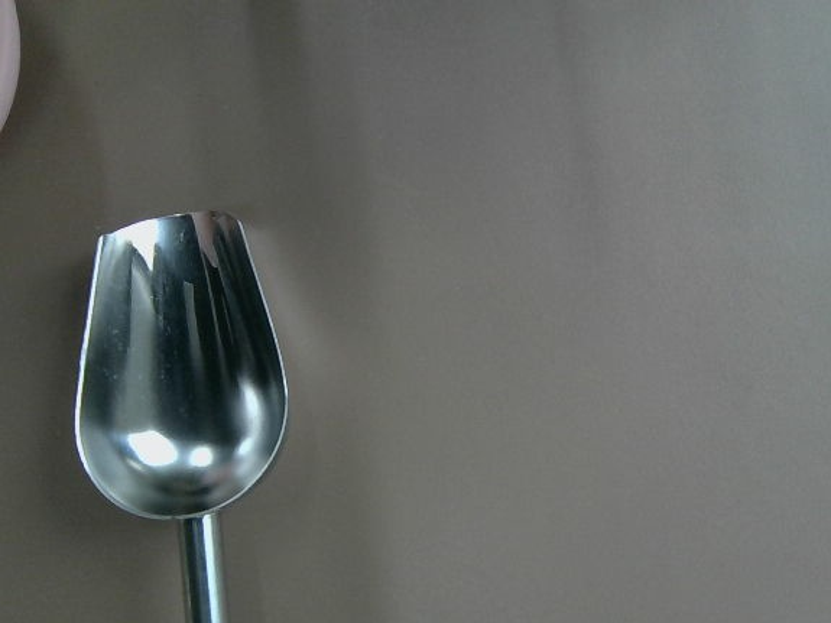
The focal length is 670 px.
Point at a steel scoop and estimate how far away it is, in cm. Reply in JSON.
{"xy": [181, 375], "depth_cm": 32.0}
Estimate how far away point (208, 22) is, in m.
0.337
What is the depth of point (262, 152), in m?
0.339
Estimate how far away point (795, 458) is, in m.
0.345
